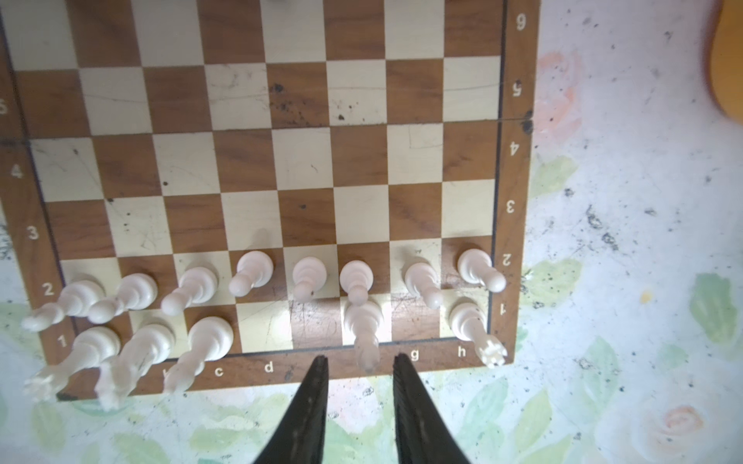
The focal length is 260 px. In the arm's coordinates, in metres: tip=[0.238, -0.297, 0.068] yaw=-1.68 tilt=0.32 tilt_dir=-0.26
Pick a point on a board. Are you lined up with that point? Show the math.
Board: pixel (517, 161)
Where the gripper would land: (359, 360)
Error right in the picture ~ 0.075 m
Error up in the picture ~ 0.074 m
Picture right, in the arm's axes = (cos(yaw), sin(yaw)) = (cos(-1.68), sin(-1.68)) = (-0.109, -0.994)
Picture up, in the arm's axes = (-sin(yaw), cos(yaw)) = (0.994, -0.109)
Move = error right * picture right + error up * picture up = 0.075 * (-0.109, -0.994) + 0.074 * (0.994, -0.109) = (0.065, -0.083) m
Goal = tip + move = (0.238, -0.297) + (0.065, -0.083) = (0.303, -0.380) m
Length of the move = sqrt(0.065**2 + (-0.083)**2) = 0.105 m
Lined up (within 0.02 m)? 0.105 >= 0.02, so no
